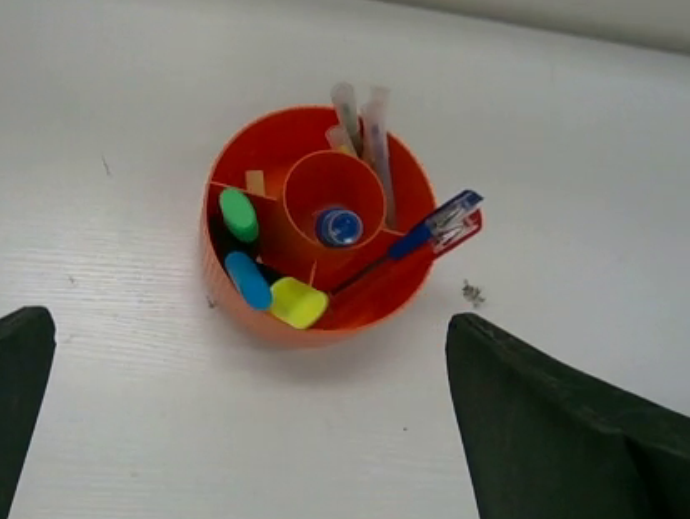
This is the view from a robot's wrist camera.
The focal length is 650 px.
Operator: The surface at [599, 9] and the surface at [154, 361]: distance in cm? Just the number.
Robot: 49.2
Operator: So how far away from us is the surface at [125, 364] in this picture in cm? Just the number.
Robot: 42.9
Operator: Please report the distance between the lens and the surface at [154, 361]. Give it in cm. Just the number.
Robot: 43.5
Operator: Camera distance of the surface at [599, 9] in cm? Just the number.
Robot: 60.4
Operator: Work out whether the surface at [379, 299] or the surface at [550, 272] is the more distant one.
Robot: surface at [550, 272]
